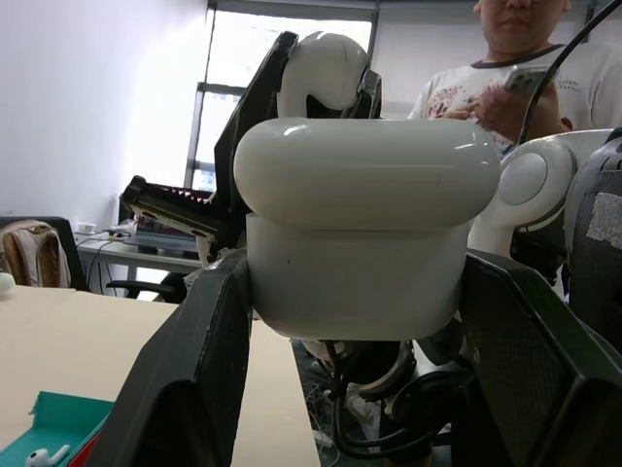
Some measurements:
Between the point at (372, 375) and the point at (237, 259), the one that comes first in depth is the point at (237, 259).
The point at (554, 137) has a depth from the camera of twenty-six centimetres.
The point at (354, 355) is at a depth of twenty-eight centimetres.
The photo places the point at (477, 284) at a depth of nine centimetres.
